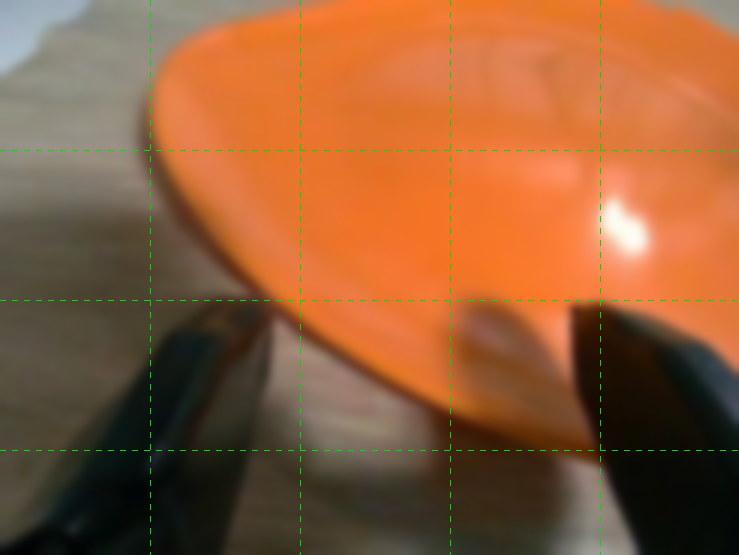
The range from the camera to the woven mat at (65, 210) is fourteen centimetres.
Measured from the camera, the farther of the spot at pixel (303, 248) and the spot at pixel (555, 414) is the spot at pixel (303, 248).
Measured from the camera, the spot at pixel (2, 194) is fifteen centimetres away.
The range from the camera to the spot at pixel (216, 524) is seven centimetres.
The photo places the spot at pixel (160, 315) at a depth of twelve centimetres.
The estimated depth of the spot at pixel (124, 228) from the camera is fourteen centimetres.
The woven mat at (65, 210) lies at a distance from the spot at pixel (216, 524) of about eleven centimetres.
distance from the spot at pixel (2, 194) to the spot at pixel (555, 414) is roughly fifteen centimetres
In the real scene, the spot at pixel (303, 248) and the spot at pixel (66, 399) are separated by six centimetres, point to point.
